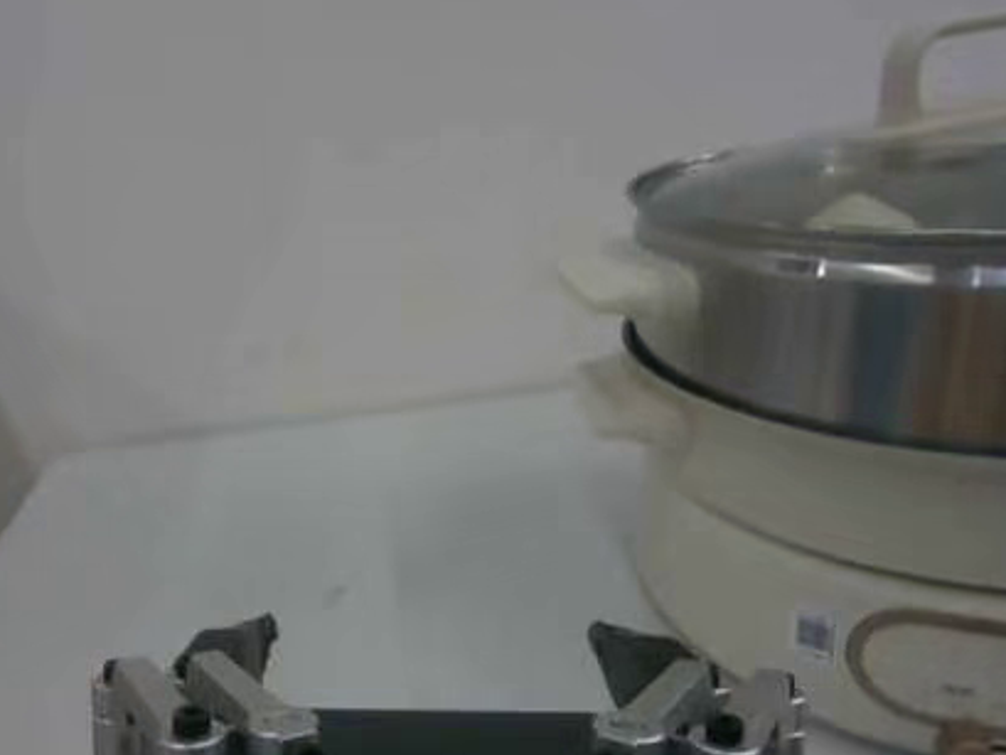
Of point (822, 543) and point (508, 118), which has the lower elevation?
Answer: point (822, 543)
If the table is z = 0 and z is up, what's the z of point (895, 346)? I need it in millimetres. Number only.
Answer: 186
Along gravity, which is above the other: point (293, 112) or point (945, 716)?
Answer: point (293, 112)
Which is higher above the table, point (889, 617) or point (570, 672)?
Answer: point (889, 617)
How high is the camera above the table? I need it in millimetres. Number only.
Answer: 299
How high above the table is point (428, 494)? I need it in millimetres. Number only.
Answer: 0
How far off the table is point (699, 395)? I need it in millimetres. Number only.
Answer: 148
